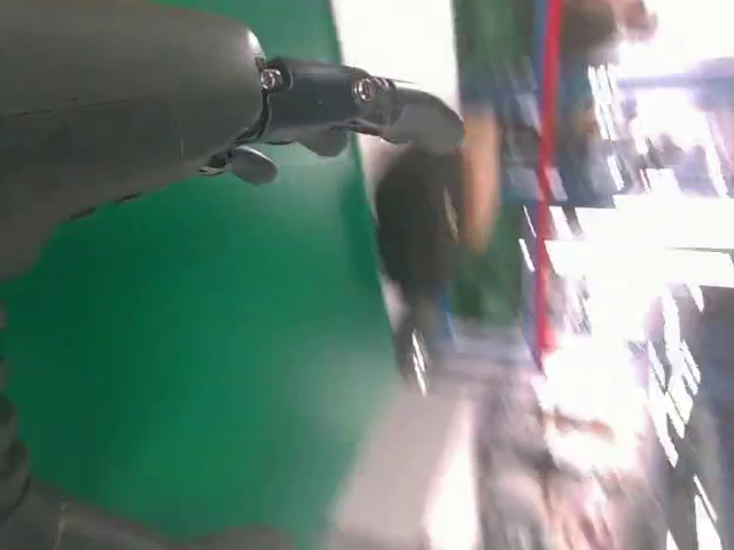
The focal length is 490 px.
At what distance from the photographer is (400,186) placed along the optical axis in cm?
78.8

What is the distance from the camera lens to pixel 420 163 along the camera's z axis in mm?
786

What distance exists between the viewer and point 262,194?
541 mm

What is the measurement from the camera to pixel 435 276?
0.849 m

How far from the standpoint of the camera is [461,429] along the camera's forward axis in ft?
4.809
